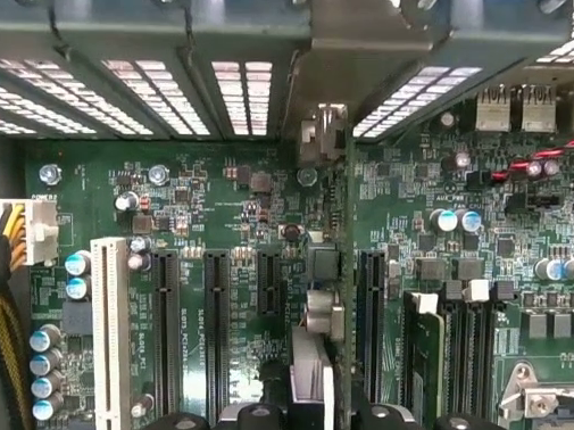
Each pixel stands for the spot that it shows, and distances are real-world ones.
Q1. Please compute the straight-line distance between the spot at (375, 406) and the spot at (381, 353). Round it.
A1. 7 centimetres

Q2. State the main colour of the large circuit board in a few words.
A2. It is green.

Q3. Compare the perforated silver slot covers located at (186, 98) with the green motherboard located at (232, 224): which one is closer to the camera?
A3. The perforated silver slot covers

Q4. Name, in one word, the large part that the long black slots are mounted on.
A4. Motherboard

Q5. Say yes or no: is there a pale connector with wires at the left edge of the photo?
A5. Yes, there is a pale connector with wires at the left edge.

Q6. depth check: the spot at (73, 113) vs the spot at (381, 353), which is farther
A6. The spot at (381, 353)

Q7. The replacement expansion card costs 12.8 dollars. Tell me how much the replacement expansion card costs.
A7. The replacement expansion card costs 12.8 dollars.

